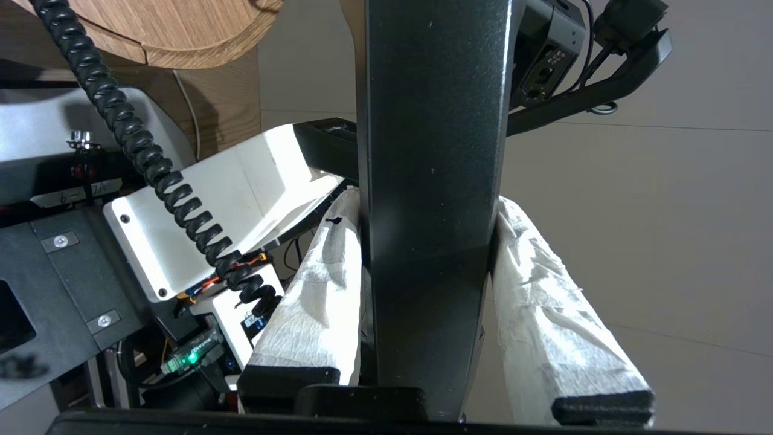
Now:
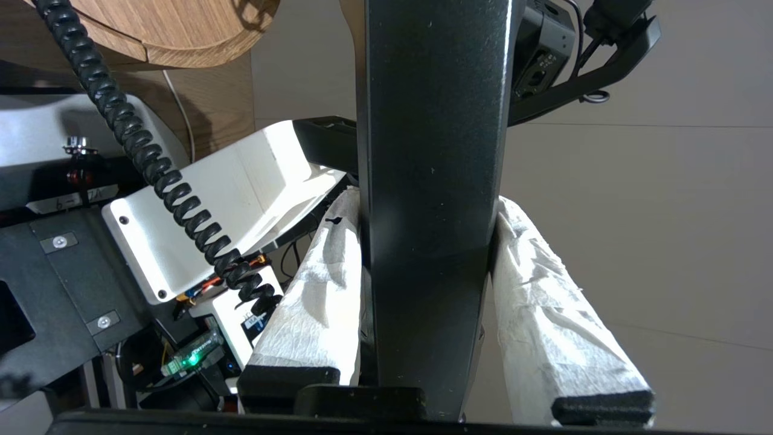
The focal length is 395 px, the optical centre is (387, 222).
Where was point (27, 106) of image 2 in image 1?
[31, 100]
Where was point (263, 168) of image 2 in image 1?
[262, 172]
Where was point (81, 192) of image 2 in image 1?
[85, 186]
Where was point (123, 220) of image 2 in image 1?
[124, 218]
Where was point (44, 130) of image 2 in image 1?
[49, 124]
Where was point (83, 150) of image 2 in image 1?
[87, 144]
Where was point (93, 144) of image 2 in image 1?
[97, 139]
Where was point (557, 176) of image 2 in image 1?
[564, 175]
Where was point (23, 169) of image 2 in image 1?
[27, 163]
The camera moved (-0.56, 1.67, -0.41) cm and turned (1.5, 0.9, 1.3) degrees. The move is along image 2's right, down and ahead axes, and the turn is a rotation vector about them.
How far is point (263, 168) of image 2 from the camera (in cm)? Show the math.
Same point in image 1: (262, 172)
Lens distortion: small
With the camera's turn undone = (262, 172) rotated by (-1.5, -0.9, -1.3) degrees = (255, 185)
Disparity in y = 185 - 168 = 17 px
Pixels from centre = 185 - 222 = -37 px
Depth = (focal length * move down - pixels from centre * move ahead) / disparity = (395 * 1.67 - (-37) * (-0.41)) / 17 = (659.65 - 15.17) / 17 = 644.48 / 17 = 37.9 cm
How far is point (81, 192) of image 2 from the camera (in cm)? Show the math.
Same point in image 1: (85, 186)
Lens distortion: small
With the camera's turn undone = (85, 186) rotated by (-1.5, -0.9, -1.3) degrees = (75, 203)
Disparity in y = 203 - 192 = 11 px
Pixels from centre = 203 - 222 = -19 px
Depth = (focal length * move down - pixels from centre * move ahead) / disparity = (395 * 1.67 - (-19) * (-0.41)) / 11 = (659.65 - 7.79) / 11 = 651.86 / 11 = 59.3 cm
